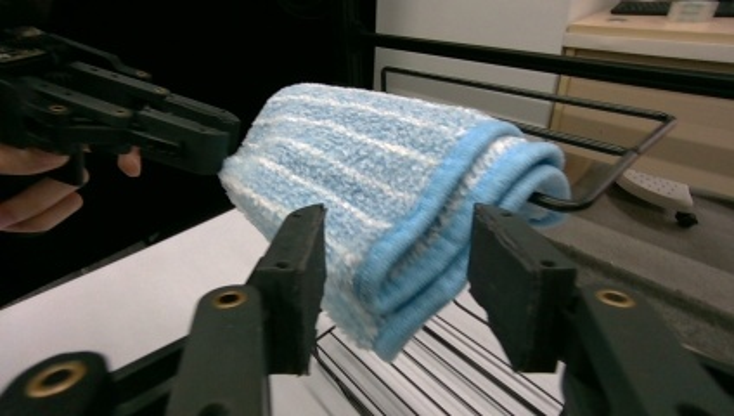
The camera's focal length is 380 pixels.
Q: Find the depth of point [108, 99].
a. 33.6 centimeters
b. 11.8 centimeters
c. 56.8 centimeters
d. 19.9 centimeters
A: d.
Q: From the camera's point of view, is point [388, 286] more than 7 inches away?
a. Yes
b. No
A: b.
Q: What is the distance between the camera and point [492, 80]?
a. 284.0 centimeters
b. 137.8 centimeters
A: b.
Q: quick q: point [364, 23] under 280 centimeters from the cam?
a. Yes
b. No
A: a.
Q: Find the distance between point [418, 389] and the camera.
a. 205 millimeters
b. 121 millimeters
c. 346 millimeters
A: c.
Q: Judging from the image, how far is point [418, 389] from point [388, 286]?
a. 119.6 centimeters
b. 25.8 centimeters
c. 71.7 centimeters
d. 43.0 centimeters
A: b.
